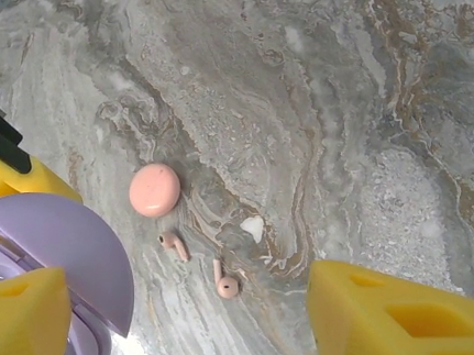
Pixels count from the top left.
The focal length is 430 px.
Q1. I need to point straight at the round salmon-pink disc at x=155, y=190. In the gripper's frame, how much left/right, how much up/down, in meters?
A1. left: 0.027 m, down: 0.150 m

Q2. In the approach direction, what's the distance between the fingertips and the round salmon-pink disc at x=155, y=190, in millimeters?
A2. 246 mm

